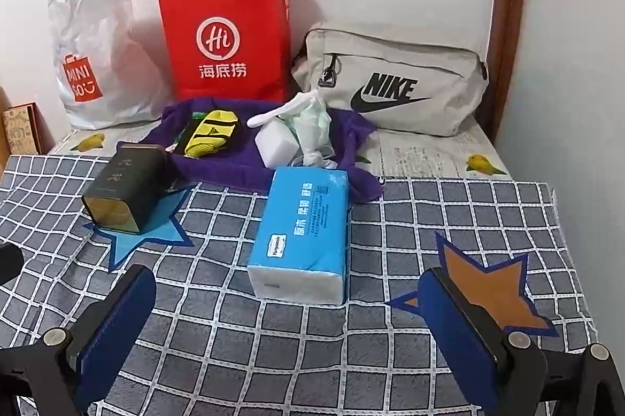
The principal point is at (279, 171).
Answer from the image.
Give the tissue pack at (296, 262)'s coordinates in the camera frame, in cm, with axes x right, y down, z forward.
(0.8, 7.7, 29.0)

